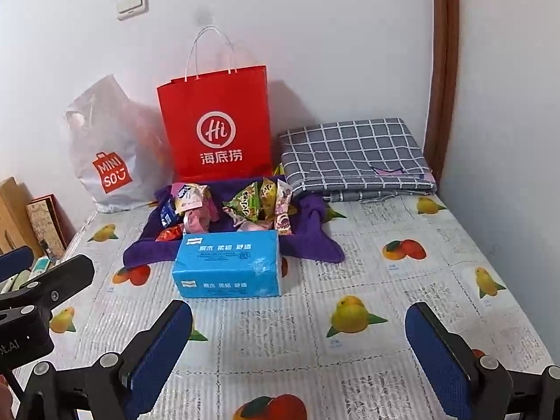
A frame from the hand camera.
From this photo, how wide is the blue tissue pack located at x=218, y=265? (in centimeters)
Roughly 10 centimeters
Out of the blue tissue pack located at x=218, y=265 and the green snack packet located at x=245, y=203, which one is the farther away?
The green snack packet
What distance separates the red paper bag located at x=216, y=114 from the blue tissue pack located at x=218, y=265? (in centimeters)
Roughly 32 centimeters
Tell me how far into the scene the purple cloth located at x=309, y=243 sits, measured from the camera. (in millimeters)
Roughly 438 millimeters
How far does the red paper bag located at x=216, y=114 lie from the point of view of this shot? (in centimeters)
Roughly 51 centimeters
